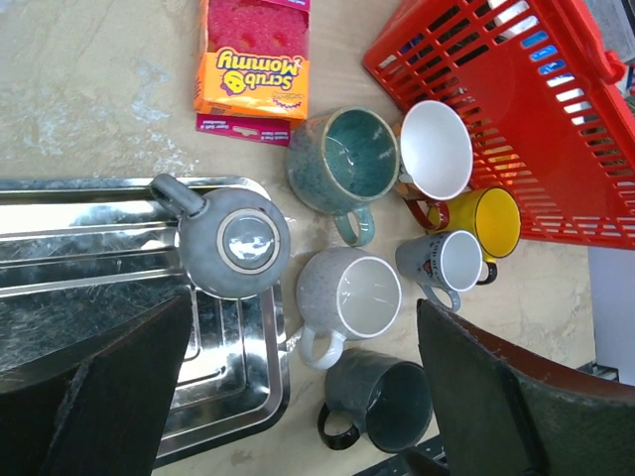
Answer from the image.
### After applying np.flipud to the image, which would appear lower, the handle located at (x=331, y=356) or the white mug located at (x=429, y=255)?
The white mug.

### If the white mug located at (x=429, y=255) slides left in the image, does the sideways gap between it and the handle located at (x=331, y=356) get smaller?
Yes.

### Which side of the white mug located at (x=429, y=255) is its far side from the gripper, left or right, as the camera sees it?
Right.

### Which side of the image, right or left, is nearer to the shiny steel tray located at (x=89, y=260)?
Left.

